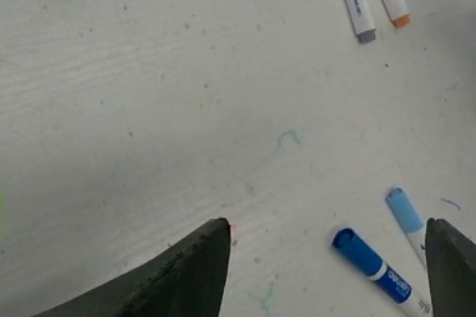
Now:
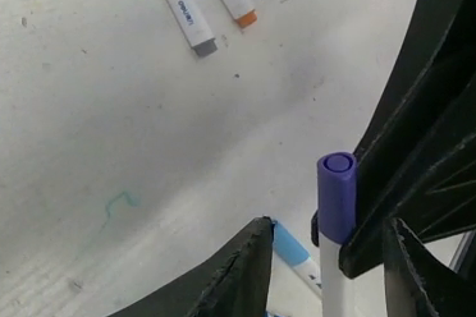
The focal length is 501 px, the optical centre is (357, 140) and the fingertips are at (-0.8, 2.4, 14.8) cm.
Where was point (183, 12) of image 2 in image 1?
[355, 5]
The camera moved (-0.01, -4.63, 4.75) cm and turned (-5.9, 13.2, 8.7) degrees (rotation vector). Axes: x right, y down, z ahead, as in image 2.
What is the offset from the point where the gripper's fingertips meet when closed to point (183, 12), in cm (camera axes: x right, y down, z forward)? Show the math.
Match in image 1: (355, 5)
Lens distortion: small
Without the rotation = (355, 5) rotated by (5.9, -13.2, -8.7) degrees = (209, -47)
Shift in y = -47 - 12 = -59 px
Pixels from centre = -47 - 140 = -187 px
Depth = (focal length × move down - pixels from centre × move ahead) / shift = (501 × (-4.63) - (-187) × 4.75) / (-59) = (-2319.63 - (-888.25)) / (-59) = -1431.38 / (-59) = 24.3 cm
Right of the camera ≈ -8.5 cm
Down from the camera ≈ -6.3 cm
From the fingertips = (right, down, depth) - fingertips = (-8.5, -6.3, 24.3) - (-0.8, 2.4, 14.8) = (-7.7, -8.7, 9.5) cm
Between the fingers? no
